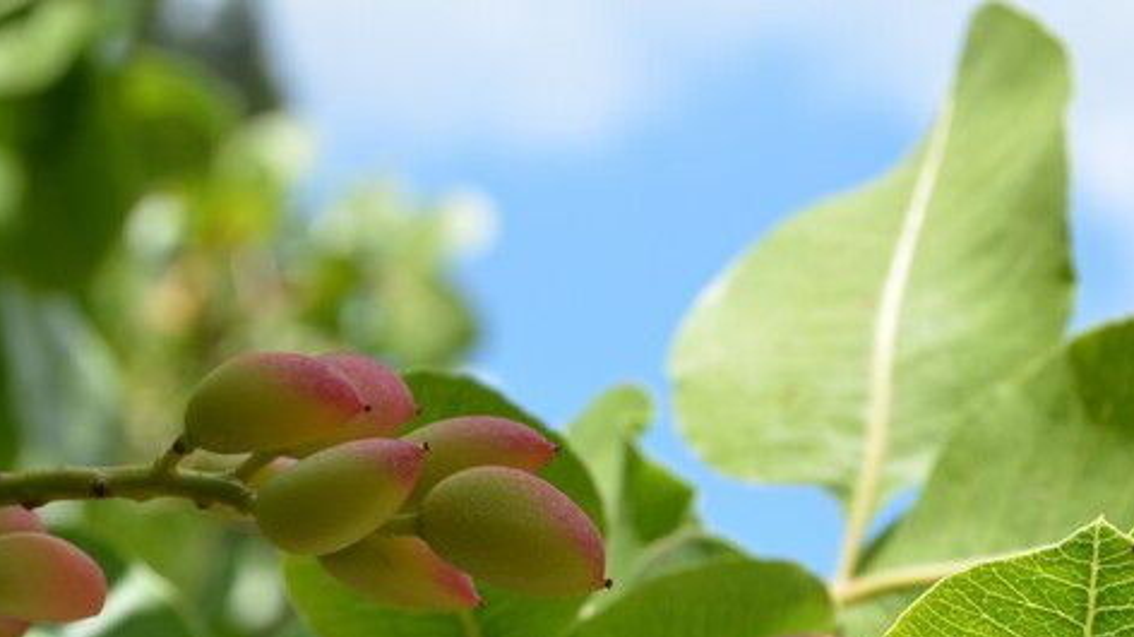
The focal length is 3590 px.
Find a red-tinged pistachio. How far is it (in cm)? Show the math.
Pixel: (515, 532)
Edge pixels: (426, 496), (604, 568)
Size in the image = √((604 − 426)² + (568 − 496)²) = 192 px
Physical size ≈ 1.9 cm
Depth = focal length × physical size ÷ size in the image = 3590 × 1.9 ÷ 192 = 35.5 cm
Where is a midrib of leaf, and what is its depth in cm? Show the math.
Pixel: (890, 349)
Edge pixels: (842, 585), (952, 94)
Size in the image = √((952 − 842)² + (585 − 94)²) = 503 px
Physical size ≈ 7.0 cm
Depth = focal length × physical size ÷ size in the image = 3590 × 7.0 ÷ 503 = 50.0 cm
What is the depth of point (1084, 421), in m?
0.45
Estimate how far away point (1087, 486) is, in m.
0.45
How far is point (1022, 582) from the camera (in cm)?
32.7
